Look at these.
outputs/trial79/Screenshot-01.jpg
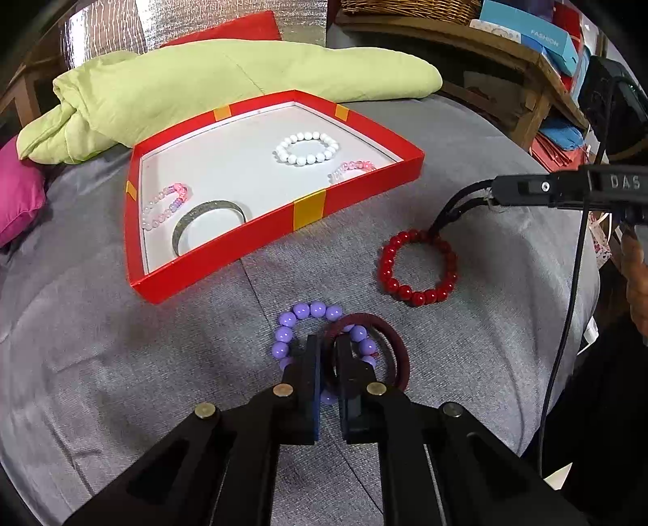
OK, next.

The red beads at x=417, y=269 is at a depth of 162 mm.
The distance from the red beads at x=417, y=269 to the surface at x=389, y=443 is 127 mm.
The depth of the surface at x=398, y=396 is 74 mm.
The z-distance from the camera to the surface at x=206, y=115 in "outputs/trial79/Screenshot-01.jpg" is 273 mm.
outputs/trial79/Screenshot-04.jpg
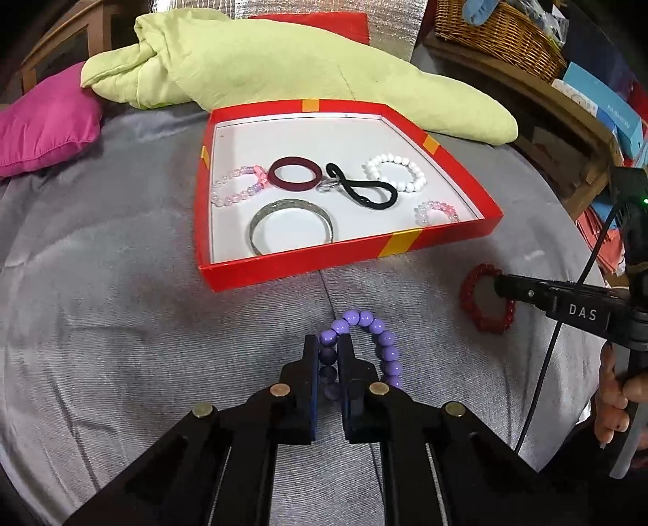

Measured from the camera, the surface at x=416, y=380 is 133 mm away.
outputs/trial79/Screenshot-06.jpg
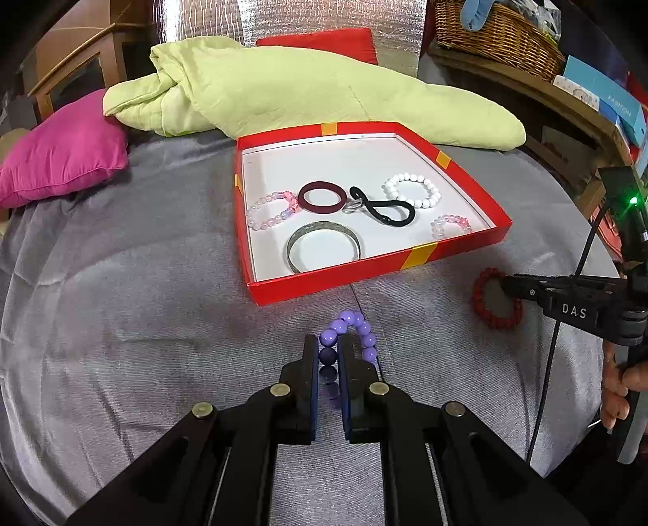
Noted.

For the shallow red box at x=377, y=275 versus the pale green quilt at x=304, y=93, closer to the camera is the shallow red box.
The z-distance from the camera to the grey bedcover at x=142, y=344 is 154 mm.
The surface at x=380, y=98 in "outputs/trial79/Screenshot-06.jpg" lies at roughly 331 mm from the camera.
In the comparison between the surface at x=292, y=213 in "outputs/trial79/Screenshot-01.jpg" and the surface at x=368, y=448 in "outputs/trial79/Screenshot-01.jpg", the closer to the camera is the surface at x=368, y=448 in "outputs/trial79/Screenshot-01.jpg".
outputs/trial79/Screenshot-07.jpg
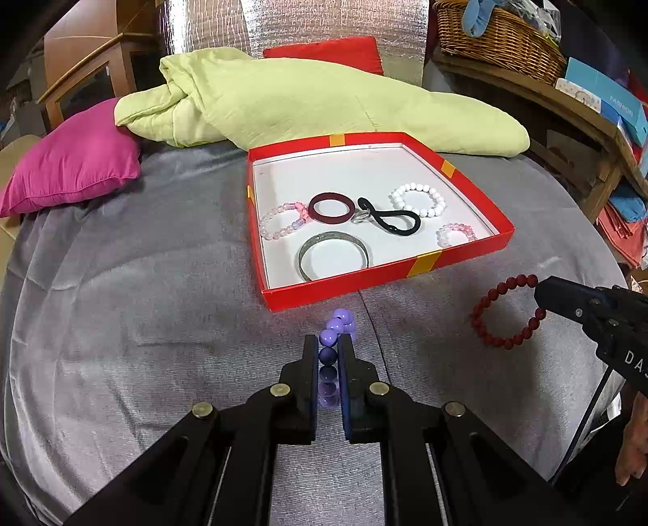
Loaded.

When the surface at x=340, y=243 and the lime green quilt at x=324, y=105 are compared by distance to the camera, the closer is the surface at x=340, y=243.
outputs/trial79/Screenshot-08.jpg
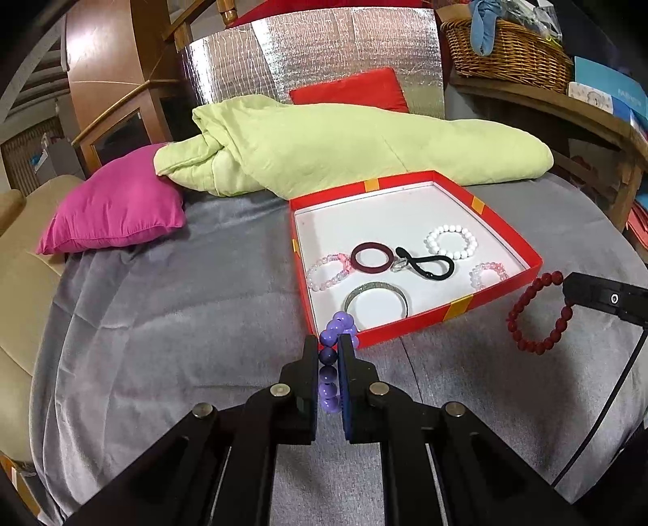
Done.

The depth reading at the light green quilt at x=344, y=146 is 373 mm.
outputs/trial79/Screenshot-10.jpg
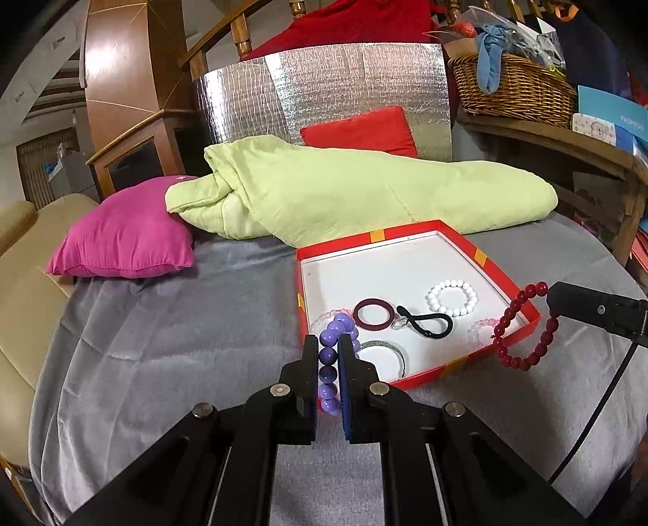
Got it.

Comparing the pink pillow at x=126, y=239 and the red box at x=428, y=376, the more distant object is the pink pillow.
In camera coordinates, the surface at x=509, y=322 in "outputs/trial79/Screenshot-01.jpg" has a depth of 144 mm.
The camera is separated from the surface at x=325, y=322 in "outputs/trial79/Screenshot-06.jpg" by 174 mm.
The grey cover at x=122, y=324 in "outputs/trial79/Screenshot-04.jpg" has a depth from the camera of 125 mm.
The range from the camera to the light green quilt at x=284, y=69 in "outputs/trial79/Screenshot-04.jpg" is 258 mm.
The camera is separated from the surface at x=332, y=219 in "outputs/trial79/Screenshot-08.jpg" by 367 mm.
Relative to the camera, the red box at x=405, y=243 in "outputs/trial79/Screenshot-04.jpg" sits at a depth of 174 mm.
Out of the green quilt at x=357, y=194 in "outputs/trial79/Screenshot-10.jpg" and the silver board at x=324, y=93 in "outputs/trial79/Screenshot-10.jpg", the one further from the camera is the silver board.
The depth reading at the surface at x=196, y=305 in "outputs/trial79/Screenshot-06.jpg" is 179 mm.
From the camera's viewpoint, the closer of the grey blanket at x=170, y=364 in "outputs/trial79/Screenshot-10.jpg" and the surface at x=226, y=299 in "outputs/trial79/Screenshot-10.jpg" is the grey blanket at x=170, y=364 in "outputs/trial79/Screenshot-10.jpg".
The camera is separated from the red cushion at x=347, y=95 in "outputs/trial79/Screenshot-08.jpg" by 715 mm.
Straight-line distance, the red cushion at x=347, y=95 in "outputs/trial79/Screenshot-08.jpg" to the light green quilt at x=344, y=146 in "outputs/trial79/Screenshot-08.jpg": 557 mm.
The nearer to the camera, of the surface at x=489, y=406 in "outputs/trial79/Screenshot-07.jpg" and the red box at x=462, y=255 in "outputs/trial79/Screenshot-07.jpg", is the surface at x=489, y=406 in "outputs/trial79/Screenshot-07.jpg".
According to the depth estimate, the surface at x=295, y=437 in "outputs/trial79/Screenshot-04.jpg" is 67 mm from the camera.
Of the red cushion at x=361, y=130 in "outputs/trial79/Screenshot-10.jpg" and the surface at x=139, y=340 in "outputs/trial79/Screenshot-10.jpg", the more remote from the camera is the red cushion at x=361, y=130 in "outputs/trial79/Screenshot-10.jpg".
